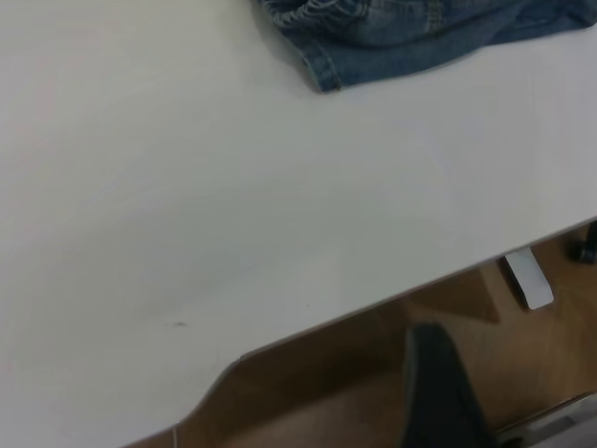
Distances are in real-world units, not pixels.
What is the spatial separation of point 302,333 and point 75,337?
0.480 ft

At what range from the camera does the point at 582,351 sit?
1290 mm

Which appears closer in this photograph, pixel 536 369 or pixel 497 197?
pixel 497 197

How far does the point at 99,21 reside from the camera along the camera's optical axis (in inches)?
18.68

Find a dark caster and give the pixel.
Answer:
(586,249)

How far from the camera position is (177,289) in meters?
0.395

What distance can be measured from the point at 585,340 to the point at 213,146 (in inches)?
45.38

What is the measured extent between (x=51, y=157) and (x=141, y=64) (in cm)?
10.3

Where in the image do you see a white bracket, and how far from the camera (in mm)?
[527,279], 1316 mm

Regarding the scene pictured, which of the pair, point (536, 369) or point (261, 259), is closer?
point (261, 259)

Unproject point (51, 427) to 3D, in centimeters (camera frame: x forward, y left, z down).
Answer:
(36.0, 15.0, 12.3)

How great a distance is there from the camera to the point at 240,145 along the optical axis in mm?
441

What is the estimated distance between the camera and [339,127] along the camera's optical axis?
1.472 ft

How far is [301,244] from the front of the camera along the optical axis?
411 mm

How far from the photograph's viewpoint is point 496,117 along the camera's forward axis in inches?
18.13

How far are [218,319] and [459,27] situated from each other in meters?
0.309

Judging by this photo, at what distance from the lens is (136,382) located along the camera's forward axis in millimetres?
372

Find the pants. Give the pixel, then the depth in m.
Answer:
[415,28], 0.476 m

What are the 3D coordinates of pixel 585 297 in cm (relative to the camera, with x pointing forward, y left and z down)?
(133.2, -65.2, 16.7)
